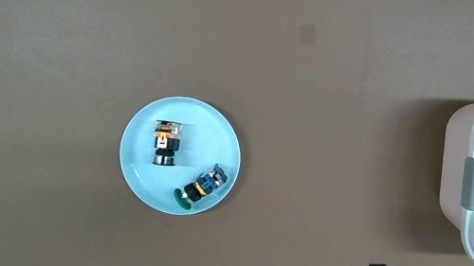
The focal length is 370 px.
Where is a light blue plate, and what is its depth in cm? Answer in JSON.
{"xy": [209, 141], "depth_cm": 58.0}
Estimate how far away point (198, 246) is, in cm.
60.1
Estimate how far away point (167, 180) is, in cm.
58.7
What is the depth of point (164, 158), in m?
0.547
